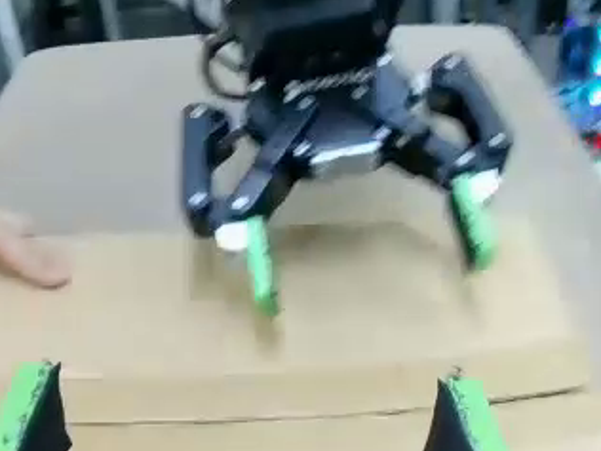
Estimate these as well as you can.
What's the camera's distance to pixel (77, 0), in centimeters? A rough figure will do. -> 265 cm.
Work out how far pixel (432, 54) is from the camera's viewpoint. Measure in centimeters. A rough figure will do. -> 73 cm.
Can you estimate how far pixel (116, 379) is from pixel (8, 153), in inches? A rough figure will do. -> 17 in.
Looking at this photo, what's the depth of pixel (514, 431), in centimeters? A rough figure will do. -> 26 cm.
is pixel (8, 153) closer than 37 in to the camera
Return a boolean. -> True
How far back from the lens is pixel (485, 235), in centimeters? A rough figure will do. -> 28 cm.
